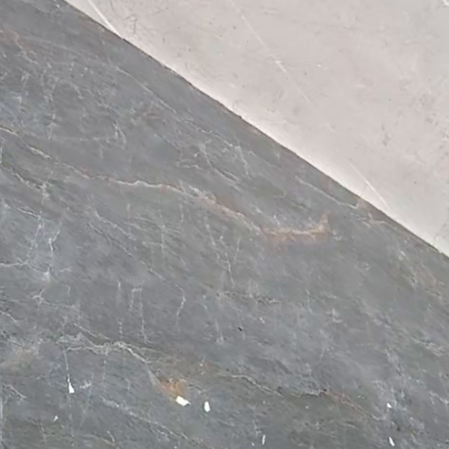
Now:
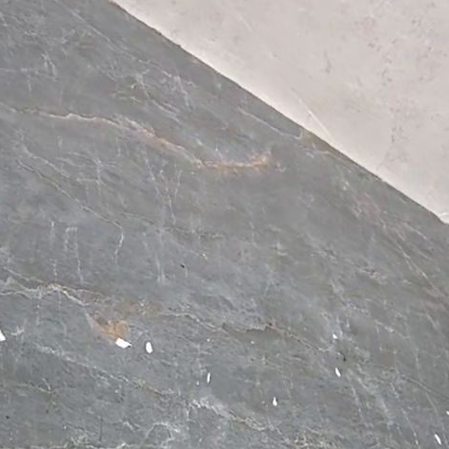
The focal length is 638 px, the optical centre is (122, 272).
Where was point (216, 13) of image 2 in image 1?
[277, 87]
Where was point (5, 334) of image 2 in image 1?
[74, 387]
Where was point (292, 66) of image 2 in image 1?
[349, 138]
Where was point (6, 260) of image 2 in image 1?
[76, 316]
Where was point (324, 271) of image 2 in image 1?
[379, 340]
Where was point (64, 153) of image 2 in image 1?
[132, 218]
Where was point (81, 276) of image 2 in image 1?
[145, 335]
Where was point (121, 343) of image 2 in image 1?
[181, 401]
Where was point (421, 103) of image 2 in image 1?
out of view
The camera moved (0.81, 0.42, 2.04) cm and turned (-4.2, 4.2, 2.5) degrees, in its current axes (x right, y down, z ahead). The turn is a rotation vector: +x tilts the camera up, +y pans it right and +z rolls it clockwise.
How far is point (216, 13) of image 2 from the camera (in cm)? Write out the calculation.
Same point in image 1: (277, 87)
Lens distortion: small, but non-square pixels can throw off triangulation
Estimated depth ≈ 49.6 cm
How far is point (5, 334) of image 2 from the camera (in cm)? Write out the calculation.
Same point in image 1: (74, 387)
Lens distortion: small, but non-square pixels can throw off triangulation
Estimated depth ≈ 26.9 cm
